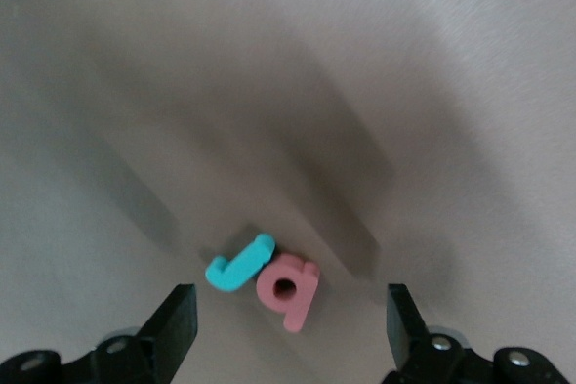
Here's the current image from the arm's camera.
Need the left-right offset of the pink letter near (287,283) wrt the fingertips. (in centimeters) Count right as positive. -0.2
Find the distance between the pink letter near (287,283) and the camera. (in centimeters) 16.6
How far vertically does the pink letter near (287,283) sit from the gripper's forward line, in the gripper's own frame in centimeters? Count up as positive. +0.5
